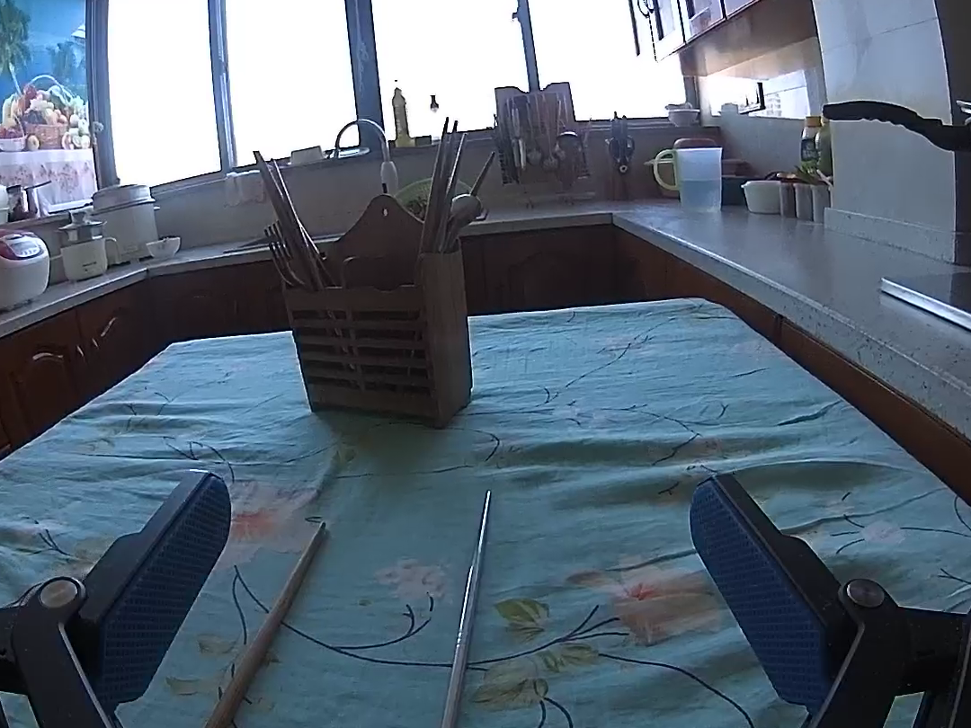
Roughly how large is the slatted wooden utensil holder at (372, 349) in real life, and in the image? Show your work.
Actual size ≈ 18.5 cm
Edges: (366, 208), (386, 413)
Apparent size = sqrt((386 - 366)^2 + (413 - 208)^2) = 206 px
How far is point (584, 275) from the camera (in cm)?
146.9
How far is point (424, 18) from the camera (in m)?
2.003
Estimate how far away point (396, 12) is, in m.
2.004
